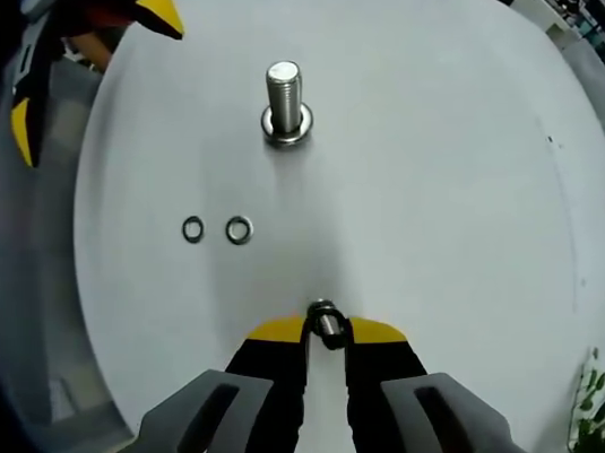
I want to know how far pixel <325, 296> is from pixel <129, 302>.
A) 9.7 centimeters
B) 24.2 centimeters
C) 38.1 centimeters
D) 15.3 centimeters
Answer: D
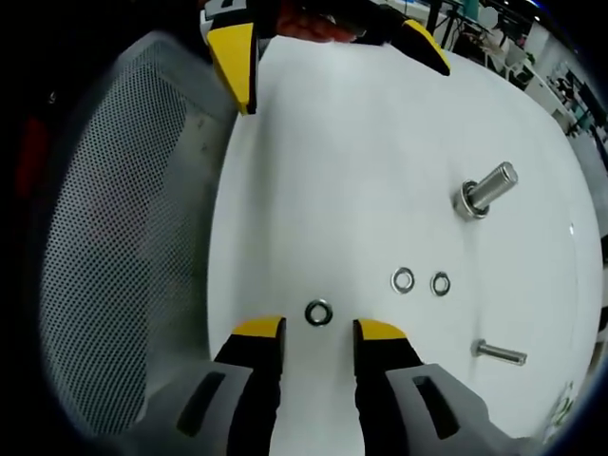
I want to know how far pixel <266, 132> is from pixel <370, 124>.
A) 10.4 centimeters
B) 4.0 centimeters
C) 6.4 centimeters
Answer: A
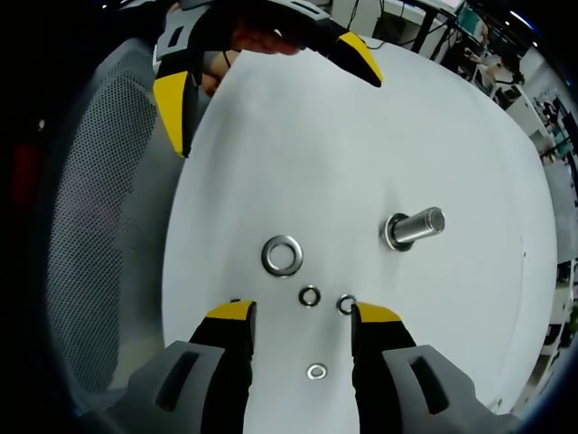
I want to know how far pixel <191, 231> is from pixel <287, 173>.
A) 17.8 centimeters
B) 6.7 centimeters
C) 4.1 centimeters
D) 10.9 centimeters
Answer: D
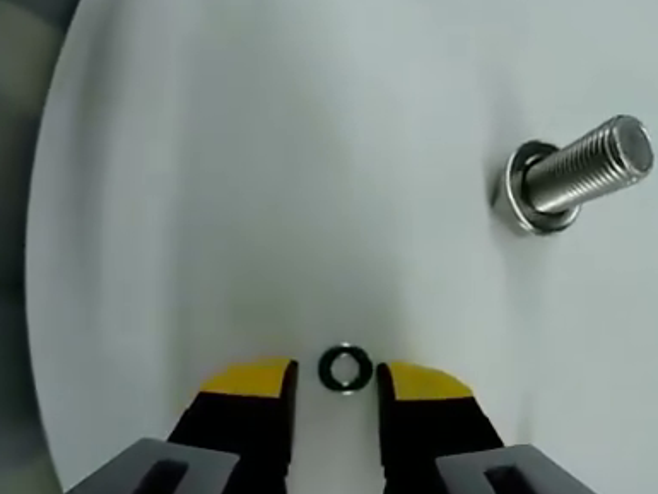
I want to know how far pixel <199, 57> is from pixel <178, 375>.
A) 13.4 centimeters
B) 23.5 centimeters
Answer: A
